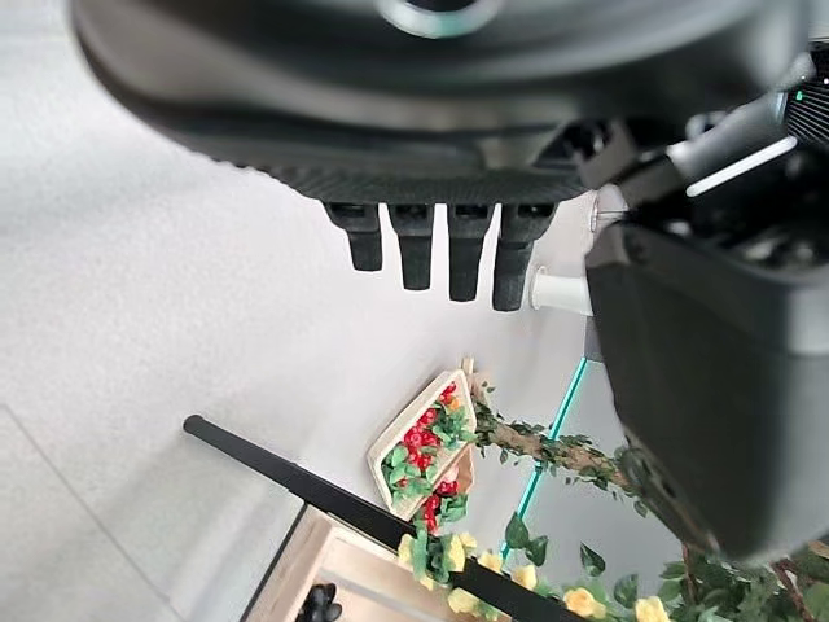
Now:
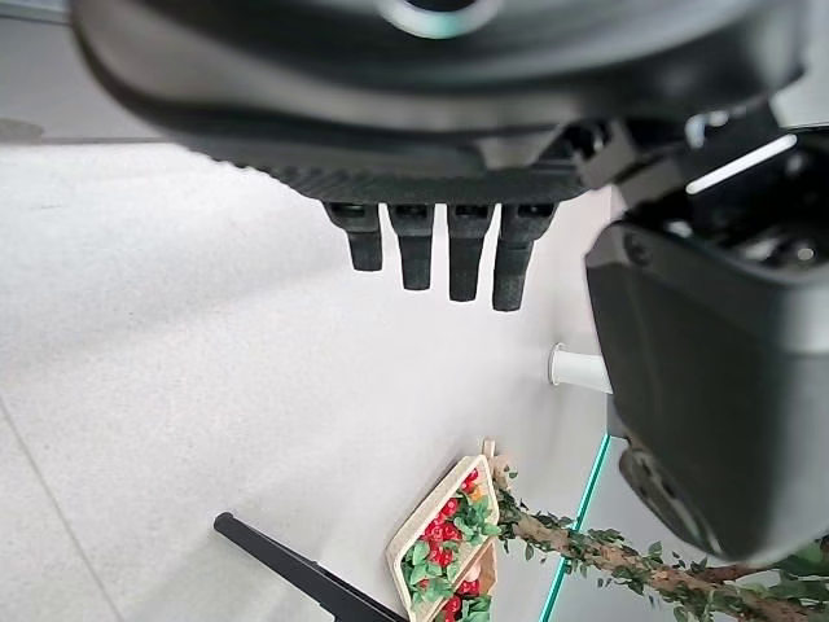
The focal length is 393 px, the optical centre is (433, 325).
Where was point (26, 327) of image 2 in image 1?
out of view
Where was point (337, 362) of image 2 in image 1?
[305, 268]
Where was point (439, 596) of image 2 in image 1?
[419, 494]
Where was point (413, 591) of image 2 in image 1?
[394, 490]
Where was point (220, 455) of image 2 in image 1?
[182, 358]
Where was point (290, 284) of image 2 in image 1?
[244, 177]
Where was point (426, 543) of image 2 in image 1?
[405, 448]
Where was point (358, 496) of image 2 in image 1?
[335, 405]
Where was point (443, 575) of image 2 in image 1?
[422, 476]
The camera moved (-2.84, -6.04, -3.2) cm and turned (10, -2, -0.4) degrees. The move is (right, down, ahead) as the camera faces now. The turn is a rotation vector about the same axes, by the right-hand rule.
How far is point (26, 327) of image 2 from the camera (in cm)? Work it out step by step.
Match in image 1: out of view, so can't triangulate
Estimated depth ≈ 48.9 cm
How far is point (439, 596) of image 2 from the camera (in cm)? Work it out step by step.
Match in image 1: (419, 494)
Lens distortion: small
Corrected for the turn = (419, 494) rotated by (-10, 2, 0.4) degrees = (431, 583)
Shift in y = 583 - 596 = -13 px
Pixels from centre = 583 - 325 = 258 px
Depth = (focal length * move down - pixels from centre * move ahead) / shift = (393 * (-6.04) - 258 * (-3.2)) / (-13) = (-2373.72 - (-825.6)) / (-13) = -1548.12 / (-13) = 119.1 cm
